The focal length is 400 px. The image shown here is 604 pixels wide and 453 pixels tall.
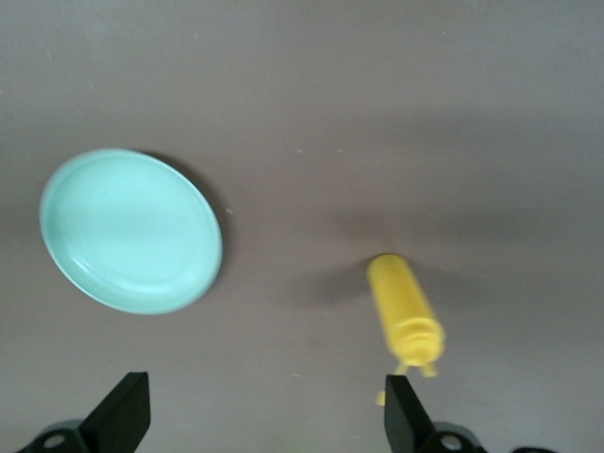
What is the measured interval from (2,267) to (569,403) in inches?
31.25

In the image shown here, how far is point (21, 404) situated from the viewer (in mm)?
580

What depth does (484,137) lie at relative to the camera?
16.85 inches

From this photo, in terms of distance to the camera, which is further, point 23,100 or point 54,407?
point 54,407

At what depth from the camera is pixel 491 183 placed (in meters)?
0.45

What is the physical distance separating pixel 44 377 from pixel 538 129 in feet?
2.32

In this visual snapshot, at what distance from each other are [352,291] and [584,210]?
28.2cm

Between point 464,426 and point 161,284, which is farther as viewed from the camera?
point 464,426

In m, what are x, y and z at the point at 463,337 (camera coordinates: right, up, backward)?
(0.214, -0.147, -0.529)

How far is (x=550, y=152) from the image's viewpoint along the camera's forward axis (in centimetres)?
43.4

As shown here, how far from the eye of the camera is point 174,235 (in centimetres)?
46.8

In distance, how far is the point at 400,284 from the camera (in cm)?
41.7

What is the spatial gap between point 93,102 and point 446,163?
37.8 cm

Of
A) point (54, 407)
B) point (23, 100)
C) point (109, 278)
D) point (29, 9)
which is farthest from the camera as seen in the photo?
point (54, 407)

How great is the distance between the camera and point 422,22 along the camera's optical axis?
0.39m

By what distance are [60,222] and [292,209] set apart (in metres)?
0.26

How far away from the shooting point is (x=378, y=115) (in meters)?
0.42

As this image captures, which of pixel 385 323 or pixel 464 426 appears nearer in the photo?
pixel 385 323

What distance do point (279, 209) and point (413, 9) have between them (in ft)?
0.79

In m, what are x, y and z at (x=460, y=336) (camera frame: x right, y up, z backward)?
(0.210, -0.145, -0.528)

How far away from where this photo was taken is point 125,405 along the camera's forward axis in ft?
0.41

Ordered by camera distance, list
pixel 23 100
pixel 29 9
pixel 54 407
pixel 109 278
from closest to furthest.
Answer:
pixel 29 9 < pixel 23 100 < pixel 109 278 < pixel 54 407

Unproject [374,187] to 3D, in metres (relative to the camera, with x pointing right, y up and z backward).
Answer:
(0.080, 0.043, -0.450)
